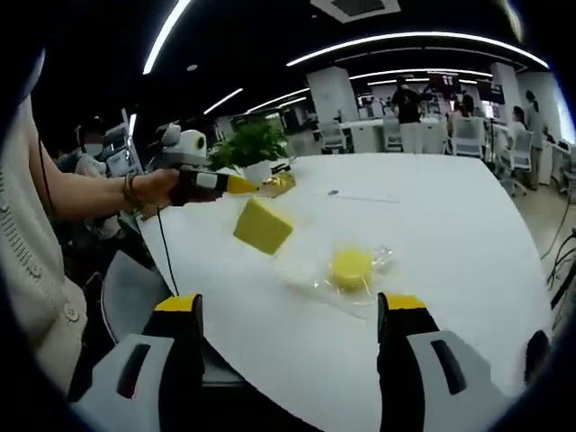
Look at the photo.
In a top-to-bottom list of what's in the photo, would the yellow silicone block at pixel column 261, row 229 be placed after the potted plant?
yes
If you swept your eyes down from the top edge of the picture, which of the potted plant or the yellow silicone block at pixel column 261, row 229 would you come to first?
the potted plant
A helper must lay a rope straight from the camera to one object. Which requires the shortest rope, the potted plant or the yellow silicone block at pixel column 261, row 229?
the yellow silicone block
